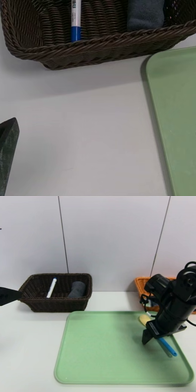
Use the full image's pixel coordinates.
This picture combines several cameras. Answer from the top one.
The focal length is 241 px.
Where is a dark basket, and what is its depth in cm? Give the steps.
Position in the image: (95, 47)
Edges: (3, 34), (192, 34)
Apparent size = 192 - 3 = 189 px
Actual size ~ 26.1 cm
Depth = focal length * actual size / apparent size = 241 * 26.1 / 189 = 33.3 cm
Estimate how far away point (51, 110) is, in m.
0.405
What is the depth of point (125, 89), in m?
0.405
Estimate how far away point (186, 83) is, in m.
0.397
